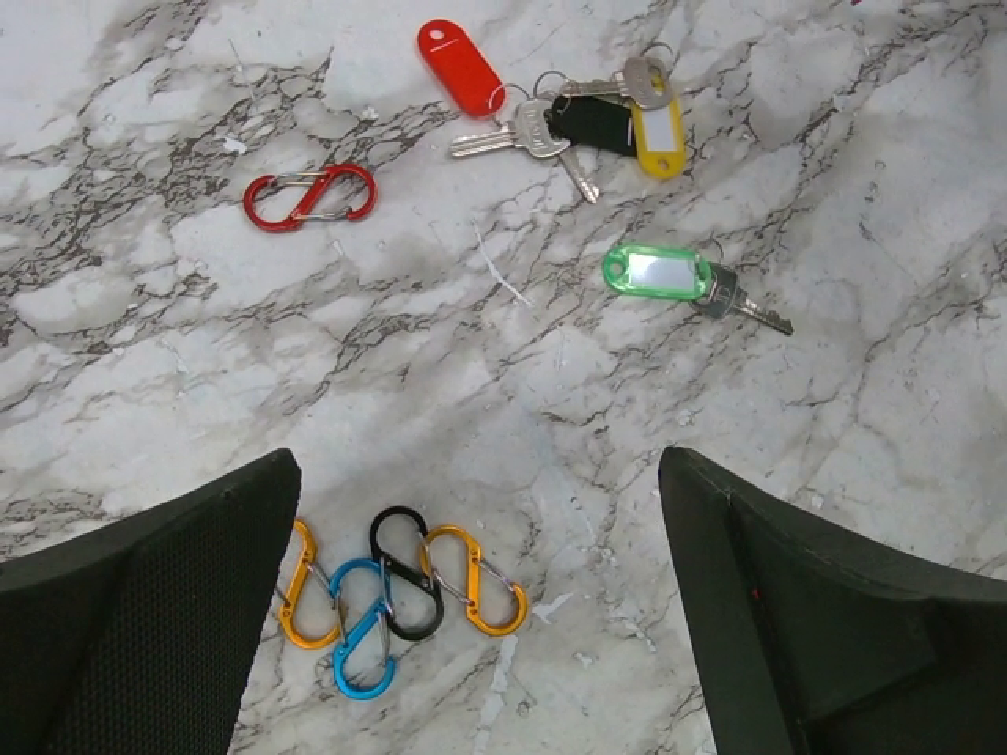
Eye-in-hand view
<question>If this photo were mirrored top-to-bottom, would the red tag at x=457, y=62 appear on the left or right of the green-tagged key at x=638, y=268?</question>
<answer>left</answer>
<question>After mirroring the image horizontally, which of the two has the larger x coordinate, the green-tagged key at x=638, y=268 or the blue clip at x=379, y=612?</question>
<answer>the blue clip</answer>
